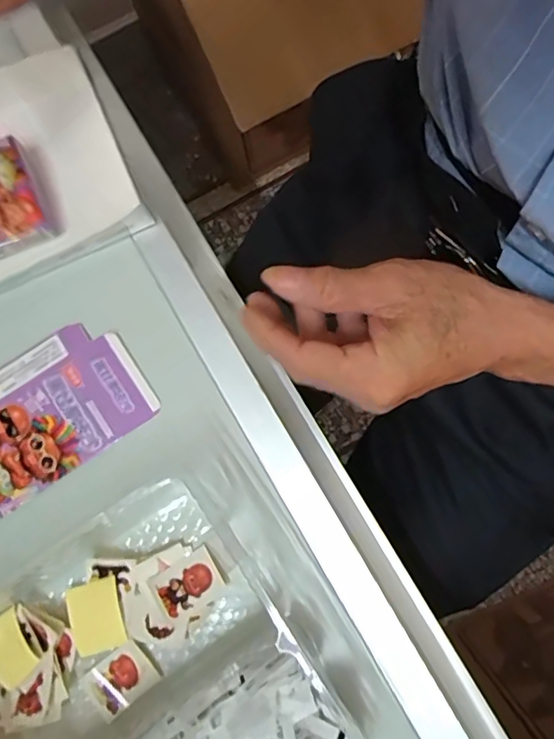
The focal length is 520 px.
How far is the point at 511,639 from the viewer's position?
0.812 m

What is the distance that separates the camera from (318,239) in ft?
1.354

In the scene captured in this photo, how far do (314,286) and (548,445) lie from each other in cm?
24.1

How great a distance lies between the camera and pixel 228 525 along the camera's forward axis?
1.085ft

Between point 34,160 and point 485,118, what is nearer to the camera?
point 485,118

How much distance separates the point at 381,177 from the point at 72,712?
0.410m

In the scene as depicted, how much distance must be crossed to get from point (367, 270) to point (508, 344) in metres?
0.082

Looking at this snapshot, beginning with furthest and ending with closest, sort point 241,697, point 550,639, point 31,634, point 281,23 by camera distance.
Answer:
point 550,639, point 281,23, point 31,634, point 241,697

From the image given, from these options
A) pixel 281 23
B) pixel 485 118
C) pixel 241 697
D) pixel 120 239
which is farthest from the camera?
pixel 281 23

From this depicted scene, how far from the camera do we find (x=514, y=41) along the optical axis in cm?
21.1

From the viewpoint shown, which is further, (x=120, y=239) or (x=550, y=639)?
(x=550, y=639)

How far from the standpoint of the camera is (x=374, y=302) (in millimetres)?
262

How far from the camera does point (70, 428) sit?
0.343 metres

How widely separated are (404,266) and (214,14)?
51.9 centimetres

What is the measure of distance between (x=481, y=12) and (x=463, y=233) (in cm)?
15.4

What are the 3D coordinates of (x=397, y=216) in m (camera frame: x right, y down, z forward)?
(0.091, -0.117, 0.389)

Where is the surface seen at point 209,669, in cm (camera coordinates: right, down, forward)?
(-3.9, 17.5, 31.6)

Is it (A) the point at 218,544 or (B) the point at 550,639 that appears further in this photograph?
(B) the point at 550,639

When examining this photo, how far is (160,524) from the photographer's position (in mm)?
332

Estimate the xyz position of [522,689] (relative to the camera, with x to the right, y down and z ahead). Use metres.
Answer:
(0.316, 0.410, 0.675)

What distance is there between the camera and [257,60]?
647 millimetres

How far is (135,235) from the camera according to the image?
0.358 m

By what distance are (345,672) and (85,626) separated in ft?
0.514
